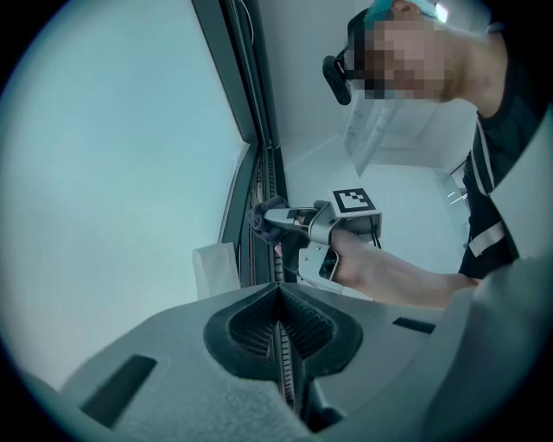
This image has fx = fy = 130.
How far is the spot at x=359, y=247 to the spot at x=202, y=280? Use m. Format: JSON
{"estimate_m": 0.260}
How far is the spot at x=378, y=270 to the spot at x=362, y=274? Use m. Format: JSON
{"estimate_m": 0.022}
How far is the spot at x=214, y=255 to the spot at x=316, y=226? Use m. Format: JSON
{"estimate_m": 0.198}
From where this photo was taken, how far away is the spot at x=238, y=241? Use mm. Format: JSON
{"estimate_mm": 289}
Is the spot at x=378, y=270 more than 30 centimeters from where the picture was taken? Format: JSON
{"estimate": false}
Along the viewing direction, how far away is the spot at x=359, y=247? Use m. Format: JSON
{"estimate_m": 0.148}
